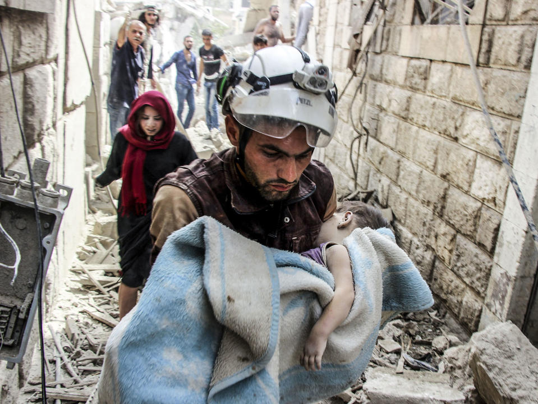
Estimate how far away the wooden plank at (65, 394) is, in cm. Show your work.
Opposite edges: (46, 392), (89, 396)
True size ≈ 31.0 cm
Apparent size = √((89 − 46)² + (396 − 392)²) = 43 px
Focal length ≈ 490 px
Distance = focal length × true size / apparent size = 490 × 31.0 / 43 = 353.3 cm
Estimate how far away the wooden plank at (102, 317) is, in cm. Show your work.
Opposite edges: (83, 309), (116, 325)
True size ≈ 35.2 cm
Apparent size = √((116 − 83)² + (325 − 309)²) = 37 px
Distance = focal length × true size / apparent size = 490 × 35.2 / 37 = 466.2 cm
